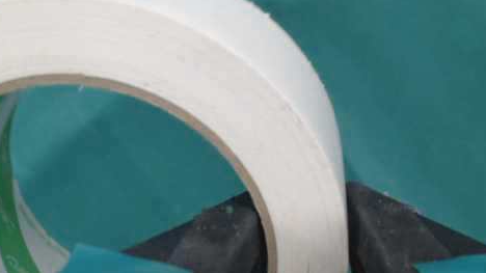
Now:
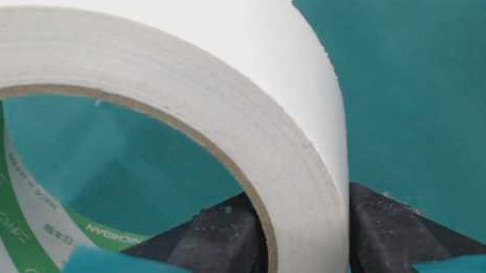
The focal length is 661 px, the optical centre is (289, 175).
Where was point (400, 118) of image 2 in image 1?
[466, 56]
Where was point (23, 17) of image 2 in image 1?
moved
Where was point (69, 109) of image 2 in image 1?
hidden
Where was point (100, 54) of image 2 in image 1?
moved
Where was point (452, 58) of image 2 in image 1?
out of view
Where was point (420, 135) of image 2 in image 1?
[485, 76]
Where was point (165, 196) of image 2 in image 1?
hidden
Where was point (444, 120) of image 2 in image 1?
out of view
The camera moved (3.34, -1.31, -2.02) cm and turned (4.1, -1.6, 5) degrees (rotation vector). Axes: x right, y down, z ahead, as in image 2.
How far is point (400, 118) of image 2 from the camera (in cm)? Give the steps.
In image 1: (466, 56)
Lens distortion: small
With the camera's turn undone = (466, 56) rotated by (-4.1, 1.6, -5) degrees = (475, 88)
Parallax in x = 475 - 400 = 75 px
Pixels from centre = 475 - 289 = 186 px
Depth = (focal length · move right - pixels from centre · move ahead) / parallax = (661 · 3.34 - 186 · (-2.02)) / 75 = (2207.74 - (-375.72)) / 75 = 2583.46 / 75 = 34.4 cm
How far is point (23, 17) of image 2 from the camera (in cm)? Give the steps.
In image 1: it moved, so can't triangulate
Depth ≈ 10.1 cm
